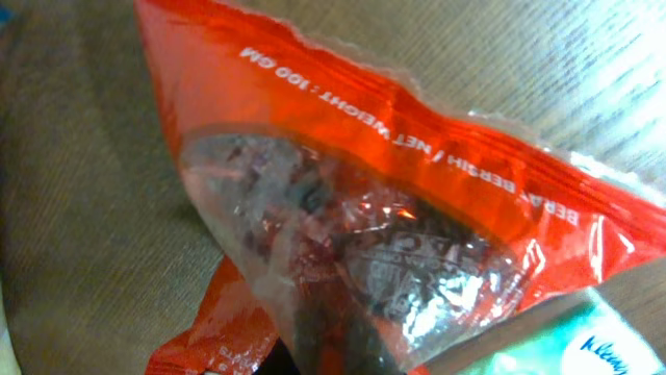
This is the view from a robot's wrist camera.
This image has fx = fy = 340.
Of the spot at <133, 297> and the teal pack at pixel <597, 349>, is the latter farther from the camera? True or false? false
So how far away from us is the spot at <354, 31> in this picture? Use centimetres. 9.6 centimetres
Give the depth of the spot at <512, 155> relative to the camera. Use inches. 4.1 inches
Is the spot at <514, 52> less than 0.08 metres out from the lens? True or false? false
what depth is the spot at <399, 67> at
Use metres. 0.100 metres
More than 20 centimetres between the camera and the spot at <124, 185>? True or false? false
